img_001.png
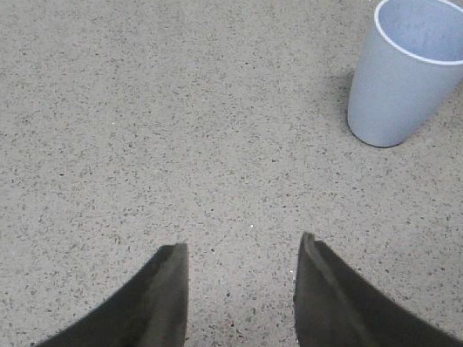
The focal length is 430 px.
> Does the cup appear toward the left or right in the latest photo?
right
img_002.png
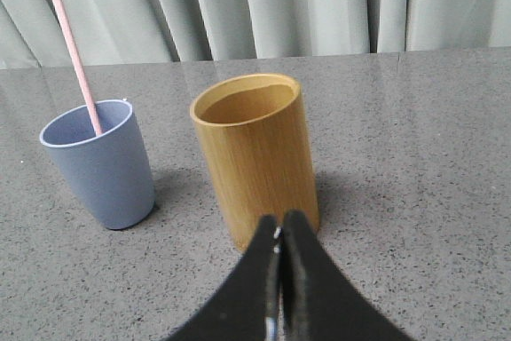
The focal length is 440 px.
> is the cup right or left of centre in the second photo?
left
